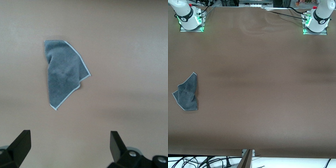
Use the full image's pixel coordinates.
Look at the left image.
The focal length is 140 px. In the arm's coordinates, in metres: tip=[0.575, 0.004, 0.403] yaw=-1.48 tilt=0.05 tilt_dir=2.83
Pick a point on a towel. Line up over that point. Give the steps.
Towel: pixel (64, 75)
Going straight down, the gripper lands at: (78, 83)
Error right in the image ≈ -0.059 m
Error up in the image ≈ 0.035 m
Image right, in the arm's axes = (cos(yaw), sin(yaw)) = (cos(-1.48), sin(-1.48)) = (0.091, -0.996)
Image up, in the arm's axes = (-sin(yaw), cos(yaw)) = (0.996, 0.091)
Move = error right × image right + error up × image up = -0.059 × (0.091, -0.996) + 0.035 × (0.996, 0.091) = (0.029, 0.062) m
New position = tip + move = (0.575, 0.004) + (0.029, 0.062) = (0.604, 0.066) m
Distance to move = √(0.029² + 0.062²) = 0.068 m
Already lined up (within 0.02 m)? 0.068 ≥ 0.02, so no
